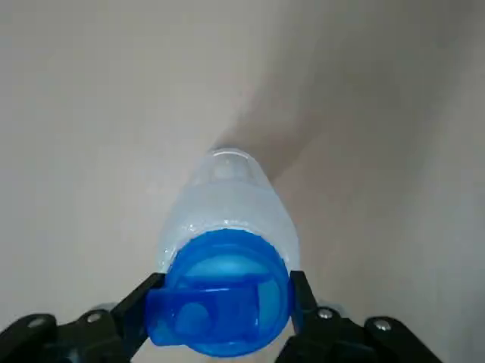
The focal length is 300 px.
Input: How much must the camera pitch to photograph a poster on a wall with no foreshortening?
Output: 80 deg.
